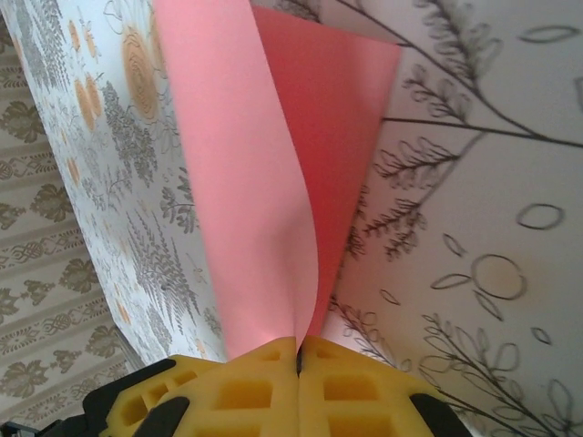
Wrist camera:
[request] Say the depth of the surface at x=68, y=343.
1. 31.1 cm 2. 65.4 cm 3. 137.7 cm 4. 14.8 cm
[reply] 2
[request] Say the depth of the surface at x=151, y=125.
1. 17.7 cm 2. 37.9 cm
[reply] 1
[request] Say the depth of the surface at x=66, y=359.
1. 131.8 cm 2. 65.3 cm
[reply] 2
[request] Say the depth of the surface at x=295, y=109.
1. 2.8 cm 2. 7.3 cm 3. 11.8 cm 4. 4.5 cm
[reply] 2
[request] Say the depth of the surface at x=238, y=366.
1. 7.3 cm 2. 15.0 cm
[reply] 1
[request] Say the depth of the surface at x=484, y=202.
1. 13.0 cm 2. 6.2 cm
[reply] 2
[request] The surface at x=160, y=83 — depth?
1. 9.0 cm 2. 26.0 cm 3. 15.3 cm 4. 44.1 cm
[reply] 3
